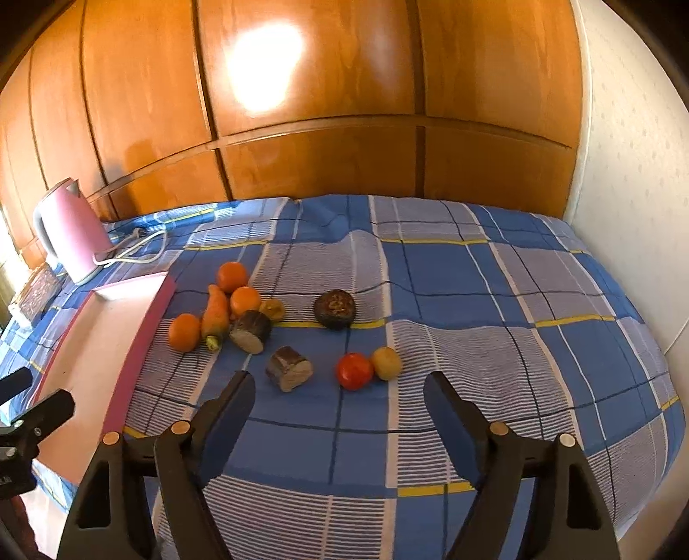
The segment joining the shallow pink-rimmed tray at column 116, row 343 and the yellow fruit at column 386, row 362 has a length of thirty-four centimetres.
For the dark round fruit at column 333, row 308, the width is four centimetres.
The camera is separated from the carrot at column 216, row 318 by twenty-five centimetres.
The red tomato at column 355, row 370 is roughly three centimetres across.
